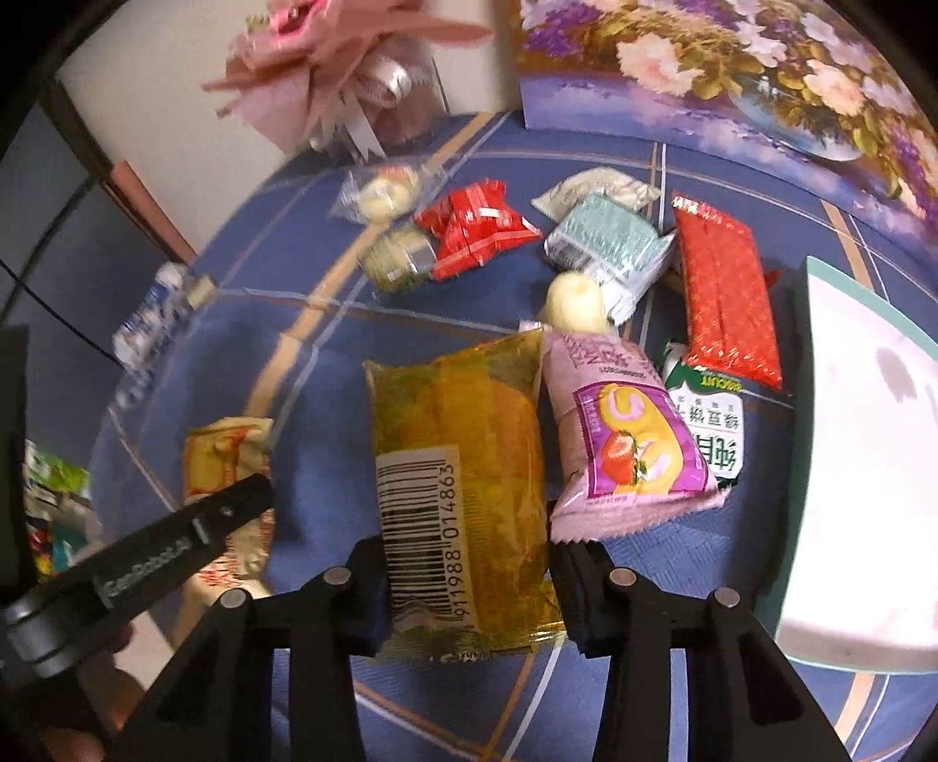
Do you think the yellow packet located at x=457, y=432 is too wide for the gripper fingers if they open to 2.1 centimetres?
=> Yes
Which way, right or left, should the pink packet located at x=636, y=472 be shifted to be centred horizontally in the image?
=> left
Answer right or left: where is the pink packet located at x=636, y=472 relative to the yellow packet located at x=457, y=432 in the photo?
=> right
